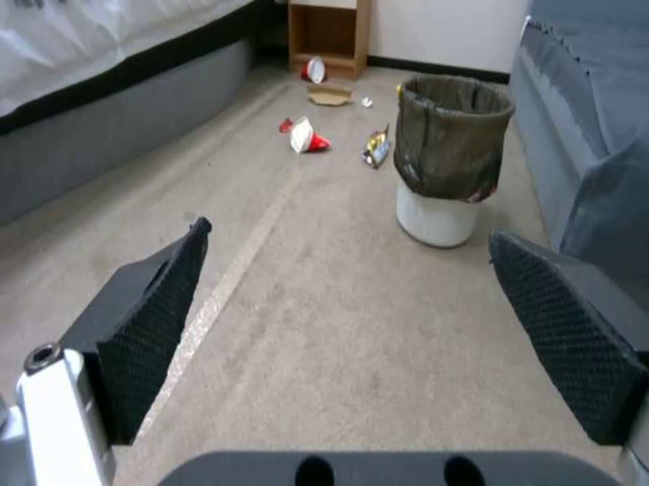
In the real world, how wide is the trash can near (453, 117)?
The trash can near (453, 117) is approximately 0.239 metres in width.

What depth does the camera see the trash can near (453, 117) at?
The depth of the trash can near (453, 117) is 0.663 metres.

